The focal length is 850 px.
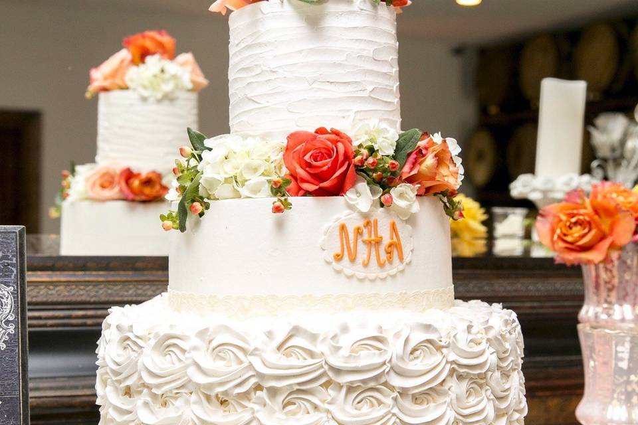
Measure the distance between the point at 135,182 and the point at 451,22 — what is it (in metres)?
2.84

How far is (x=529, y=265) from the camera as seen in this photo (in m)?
3.26

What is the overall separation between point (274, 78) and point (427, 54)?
3.77 m

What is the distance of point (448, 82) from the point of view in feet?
17.4

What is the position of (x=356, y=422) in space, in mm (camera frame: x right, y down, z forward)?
(59, 329, 1341)

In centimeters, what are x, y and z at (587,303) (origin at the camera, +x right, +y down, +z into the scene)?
(69, 23, 219)

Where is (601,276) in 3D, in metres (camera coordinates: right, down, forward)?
(0.71, 0.16, 2.14)

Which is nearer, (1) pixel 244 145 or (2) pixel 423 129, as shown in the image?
(1) pixel 244 145

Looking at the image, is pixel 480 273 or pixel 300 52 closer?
pixel 300 52

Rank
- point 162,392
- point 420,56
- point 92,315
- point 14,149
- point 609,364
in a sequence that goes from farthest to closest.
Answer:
point 420,56
point 14,149
point 92,315
point 609,364
point 162,392

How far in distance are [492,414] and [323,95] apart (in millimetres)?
642

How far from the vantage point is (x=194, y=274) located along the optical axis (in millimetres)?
1549

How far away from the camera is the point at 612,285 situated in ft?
6.98

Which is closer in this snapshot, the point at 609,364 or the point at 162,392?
the point at 162,392

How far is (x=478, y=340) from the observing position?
4.86 ft

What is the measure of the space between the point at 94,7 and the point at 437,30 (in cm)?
201

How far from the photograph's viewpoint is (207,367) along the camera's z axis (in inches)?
53.6

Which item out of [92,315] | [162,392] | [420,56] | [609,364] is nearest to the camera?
[162,392]

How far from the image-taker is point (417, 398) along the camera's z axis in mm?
1407

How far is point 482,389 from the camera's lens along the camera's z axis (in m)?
1.49

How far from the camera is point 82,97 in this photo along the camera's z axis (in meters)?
4.46

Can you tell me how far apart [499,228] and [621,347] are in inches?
82.2

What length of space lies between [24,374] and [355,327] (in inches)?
24.3
